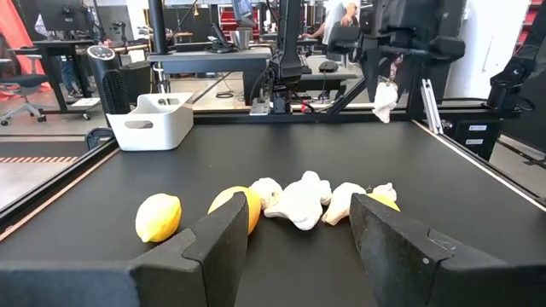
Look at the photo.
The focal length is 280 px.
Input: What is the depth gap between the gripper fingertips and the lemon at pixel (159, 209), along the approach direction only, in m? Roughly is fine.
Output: About 0.19 m, forward only.
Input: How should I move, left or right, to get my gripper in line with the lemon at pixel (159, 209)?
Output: Left, I think.
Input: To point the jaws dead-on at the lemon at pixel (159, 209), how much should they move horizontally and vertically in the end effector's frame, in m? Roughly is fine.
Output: Shift 0.15 m to the left and 0.12 m down.
